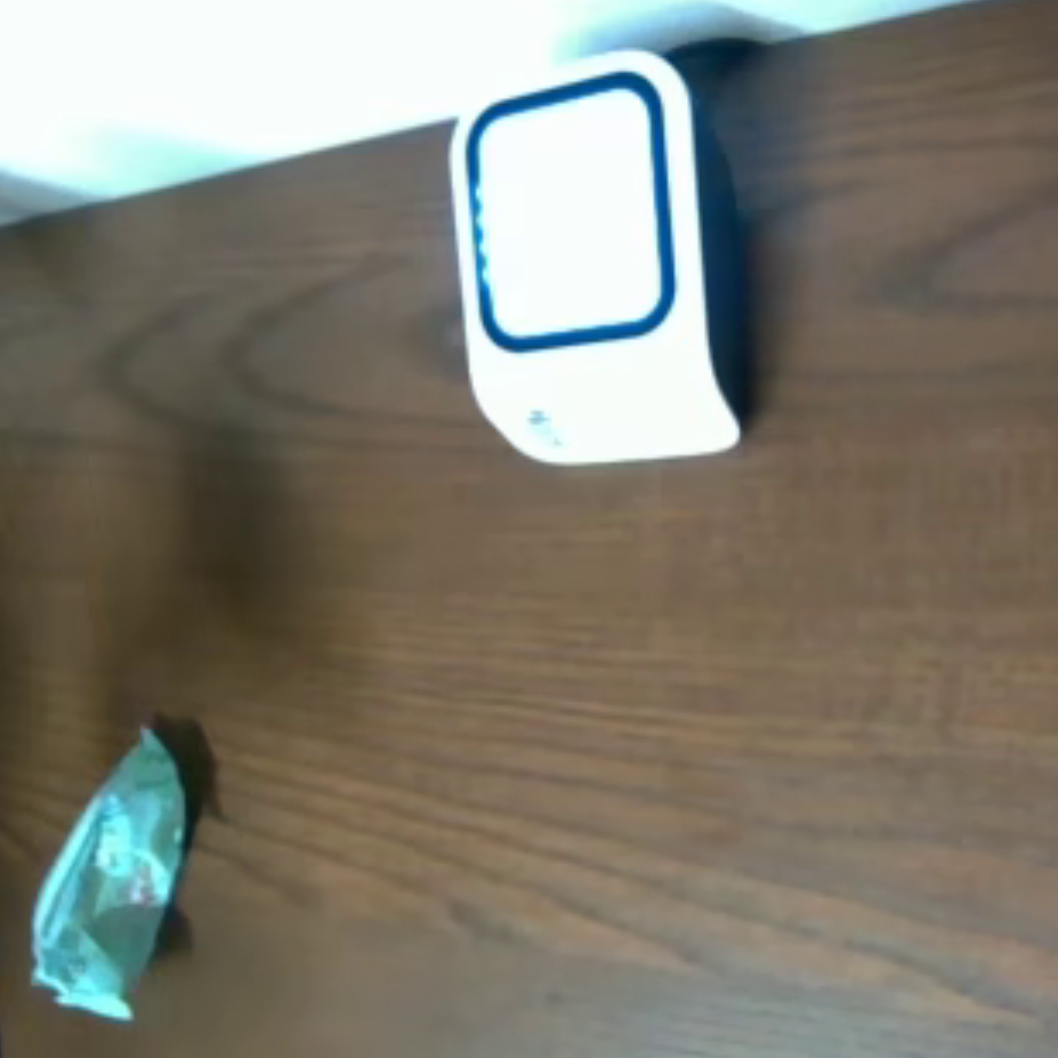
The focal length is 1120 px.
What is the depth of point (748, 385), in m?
0.414
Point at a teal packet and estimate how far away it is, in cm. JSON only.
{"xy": [118, 867], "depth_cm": 47.1}
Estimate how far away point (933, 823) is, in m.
0.357
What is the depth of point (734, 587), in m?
0.402
